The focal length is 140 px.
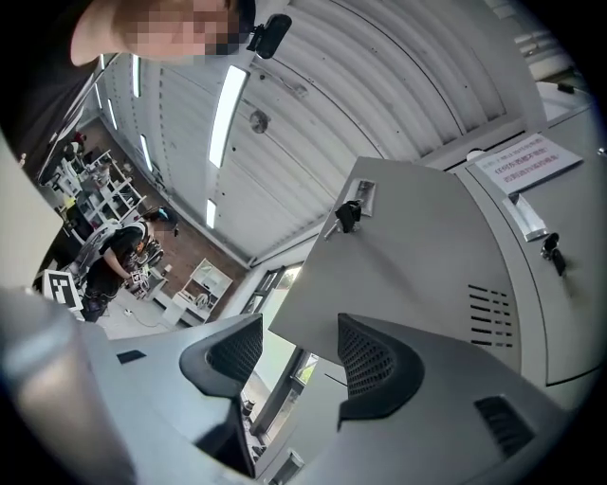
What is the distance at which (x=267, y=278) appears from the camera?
139.61 inches

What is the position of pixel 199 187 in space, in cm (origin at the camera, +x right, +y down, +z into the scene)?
(-219.3, -121.9, 259.9)

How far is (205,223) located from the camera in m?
3.603

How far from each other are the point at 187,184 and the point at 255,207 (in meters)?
2.032

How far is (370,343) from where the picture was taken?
0.063 m

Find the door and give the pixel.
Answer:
(417,256)

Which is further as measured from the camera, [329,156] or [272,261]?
[272,261]

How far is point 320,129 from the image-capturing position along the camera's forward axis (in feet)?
3.701

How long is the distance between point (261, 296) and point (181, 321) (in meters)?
2.343

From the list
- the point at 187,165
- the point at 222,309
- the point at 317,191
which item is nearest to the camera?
the point at 317,191

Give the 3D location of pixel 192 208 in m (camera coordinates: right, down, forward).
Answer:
(-3.156, -1.002, 3.502)

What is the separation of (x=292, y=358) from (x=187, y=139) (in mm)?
3429

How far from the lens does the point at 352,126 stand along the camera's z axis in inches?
39.39

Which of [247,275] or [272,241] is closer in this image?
[272,241]

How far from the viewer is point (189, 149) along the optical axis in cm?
188.3

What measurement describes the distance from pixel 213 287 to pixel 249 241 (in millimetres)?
1713

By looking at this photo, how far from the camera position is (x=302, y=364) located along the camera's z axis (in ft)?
3.327

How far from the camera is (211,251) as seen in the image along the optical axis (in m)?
3.757
